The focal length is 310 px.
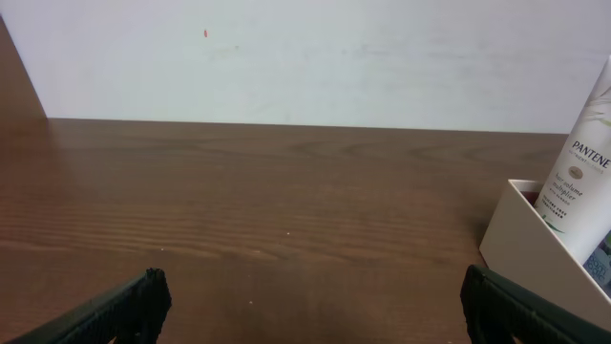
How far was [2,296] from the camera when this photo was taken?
277 millimetres

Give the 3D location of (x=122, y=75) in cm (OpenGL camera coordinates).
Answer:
(-34.7, 18.1, -57.5)

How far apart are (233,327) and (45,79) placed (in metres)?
0.628

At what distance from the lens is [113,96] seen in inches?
23.53

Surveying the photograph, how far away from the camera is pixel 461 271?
0.309 m

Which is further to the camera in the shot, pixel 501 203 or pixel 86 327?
pixel 501 203

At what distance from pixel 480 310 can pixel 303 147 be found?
1.539 feet

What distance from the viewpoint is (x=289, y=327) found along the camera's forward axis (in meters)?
0.256

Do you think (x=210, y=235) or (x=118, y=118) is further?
(x=118, y=118)

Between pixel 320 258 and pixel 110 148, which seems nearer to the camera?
pixel 320 258

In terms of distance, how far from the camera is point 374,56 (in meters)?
0.542

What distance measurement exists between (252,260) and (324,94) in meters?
0.365

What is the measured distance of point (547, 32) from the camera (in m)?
0.512

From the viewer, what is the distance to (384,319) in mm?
264

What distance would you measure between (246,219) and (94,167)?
0.276 metres

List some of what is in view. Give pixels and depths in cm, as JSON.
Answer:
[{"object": "tube", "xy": [583, 172], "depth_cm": 22.6}, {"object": "pale wall", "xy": [305, 57], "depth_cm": 54.7}]

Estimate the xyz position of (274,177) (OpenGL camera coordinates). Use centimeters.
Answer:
(-4.9, -0.7, -45.3)

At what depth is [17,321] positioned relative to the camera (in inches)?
10.09
